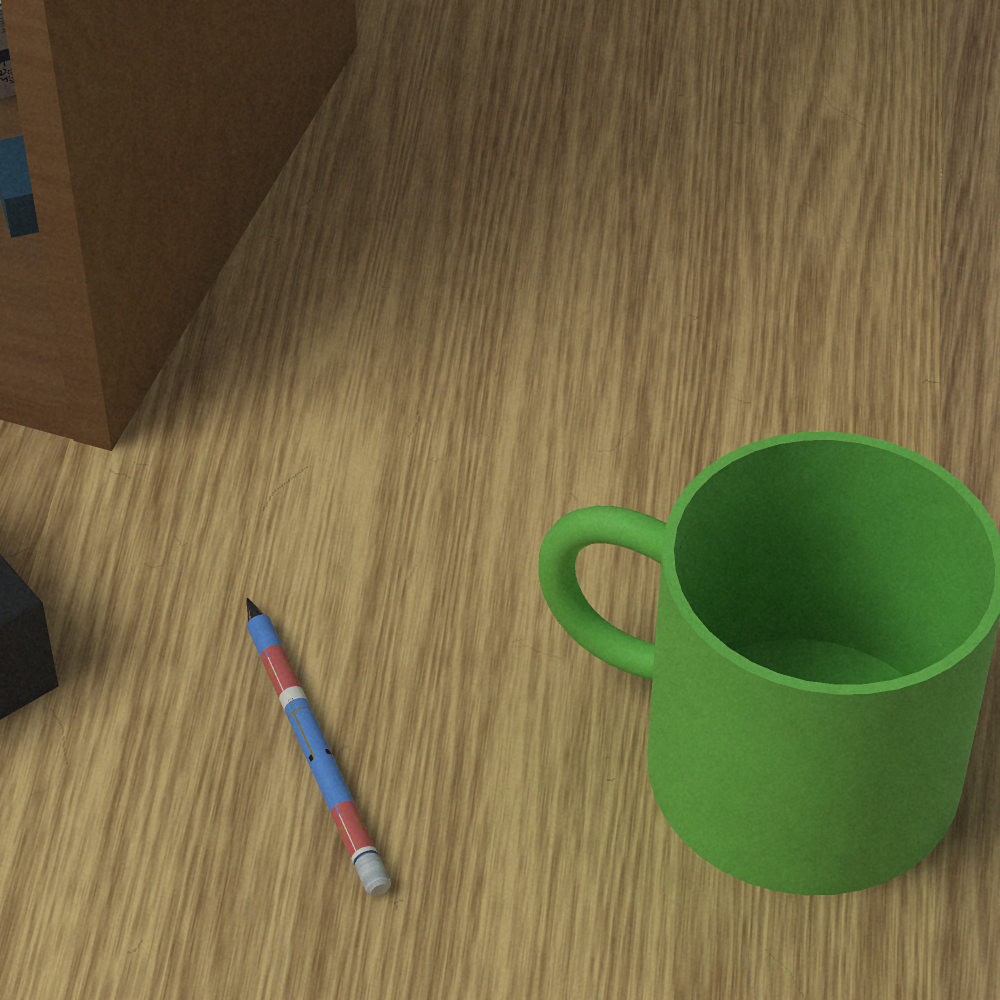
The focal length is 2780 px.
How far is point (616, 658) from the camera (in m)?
0.755
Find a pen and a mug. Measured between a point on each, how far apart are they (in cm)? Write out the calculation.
Pen: at (317, 753), depth: about 75.4 cm
Mug: at (813, 605), depth: about 77.2 cm
Gap in the image plane: about 14.2 cm
Depth gap = 77.2 - 75.4 = 1.8 cm
Total distance = sqrt(gap in the image plane^2 + depth gap^2) = sqrt(14.2^2 + 1.8^2) = 14.3 cm
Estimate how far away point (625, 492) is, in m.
0.826
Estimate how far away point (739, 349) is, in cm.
86.5
